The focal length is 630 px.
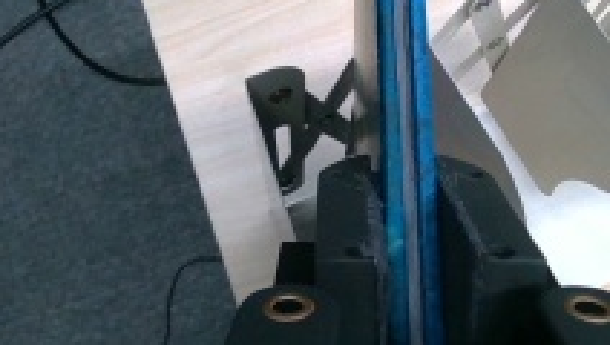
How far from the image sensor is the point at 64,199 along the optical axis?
1.06 m

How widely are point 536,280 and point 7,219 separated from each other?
1.10 meters

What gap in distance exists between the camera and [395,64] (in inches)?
3.80

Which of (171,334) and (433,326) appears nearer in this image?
(433,326)

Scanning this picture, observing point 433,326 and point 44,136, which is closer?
point 433,326

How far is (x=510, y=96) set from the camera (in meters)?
0.36

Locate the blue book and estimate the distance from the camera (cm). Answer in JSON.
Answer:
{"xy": [398, 38], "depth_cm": 9.8}

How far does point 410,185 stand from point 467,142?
174mm

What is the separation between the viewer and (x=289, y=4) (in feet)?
1.43

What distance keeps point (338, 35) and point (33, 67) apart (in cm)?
86.8

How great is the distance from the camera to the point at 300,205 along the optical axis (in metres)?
0.38

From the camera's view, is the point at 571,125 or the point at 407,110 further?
the point at 571,125

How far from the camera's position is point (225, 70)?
0.42 meters

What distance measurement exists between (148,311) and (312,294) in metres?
0.98

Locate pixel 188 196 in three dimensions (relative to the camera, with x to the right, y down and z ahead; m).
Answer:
(-0.192, 0.041, 1.061)

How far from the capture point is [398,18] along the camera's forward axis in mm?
99

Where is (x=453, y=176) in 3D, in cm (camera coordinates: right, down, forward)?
(2.3, 0.1, 9.5)

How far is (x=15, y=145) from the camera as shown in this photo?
1.09 m
